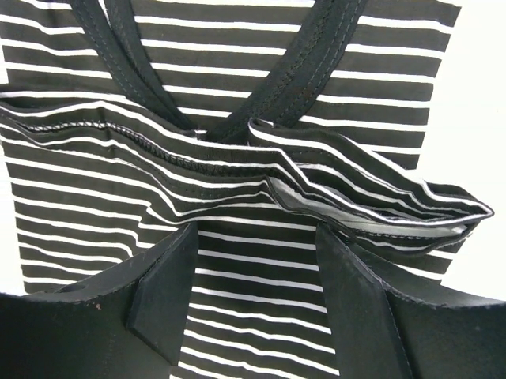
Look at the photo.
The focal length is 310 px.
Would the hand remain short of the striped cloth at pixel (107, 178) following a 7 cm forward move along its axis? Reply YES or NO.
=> NO
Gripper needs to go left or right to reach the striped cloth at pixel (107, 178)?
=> That's left.
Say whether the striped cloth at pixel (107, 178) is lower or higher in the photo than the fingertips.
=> The striped cloth at pixel (107, 178) is higher in the photo.
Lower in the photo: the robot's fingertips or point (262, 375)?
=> Point (262, 375) is lower in the photo.
